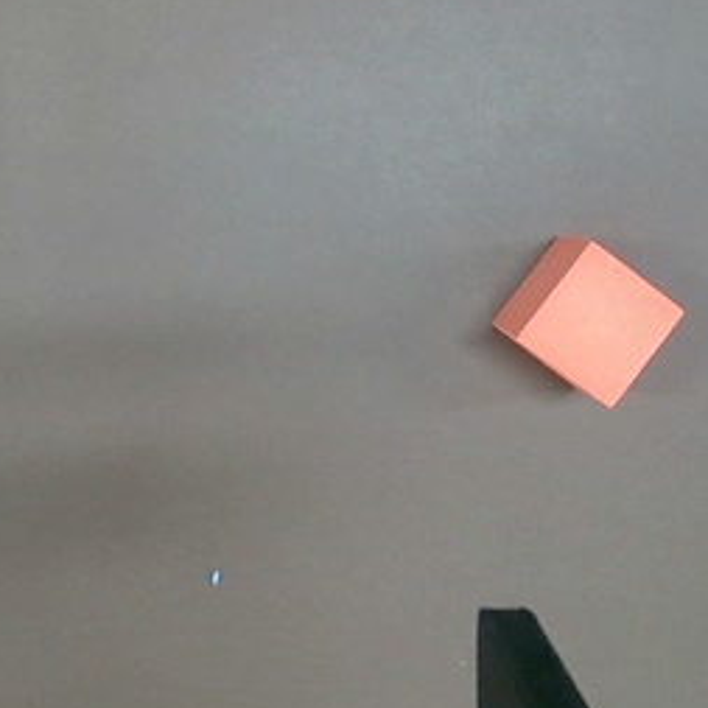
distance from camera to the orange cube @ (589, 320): 53.4 centimeters.
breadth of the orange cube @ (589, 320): 7.7 centimeters.
